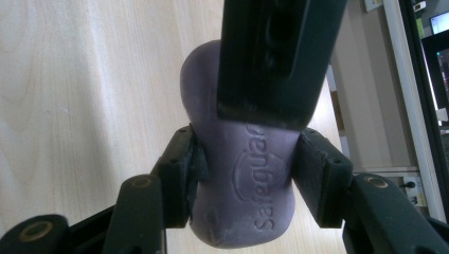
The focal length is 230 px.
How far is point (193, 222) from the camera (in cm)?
9.3
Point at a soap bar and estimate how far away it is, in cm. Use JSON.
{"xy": [249, 180], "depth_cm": 8.1}
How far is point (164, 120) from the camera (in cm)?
20.0
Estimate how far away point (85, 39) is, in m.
0.161
